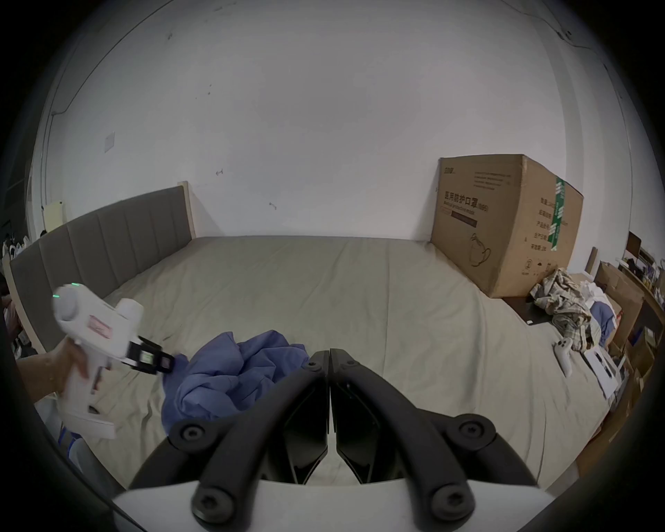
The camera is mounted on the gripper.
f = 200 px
**Question:** i need the depth for point (467, 175)
A rough figure will do. Write numbers in words.
**Answer:** Sixty-six centimetres.

**Question:** Point (424, 223) is how far from the camera? A rough figure will do. Write numbers in words.
**Answer:** One hundred four centimetres.

**Question:** How far does point (374, 237) lie from the point of view of this shot? A rough figure will do. Write numbers in words.
**Answer:** One hundred eight centimetres.

**Question:** 200 centimetres: is point (192, 122) farther than that from the camera? True or false?
**Answer:** False.

**Question:** is point (186, 217) further away than 200 centimetres from cam
True or false?
**Answer:** False.

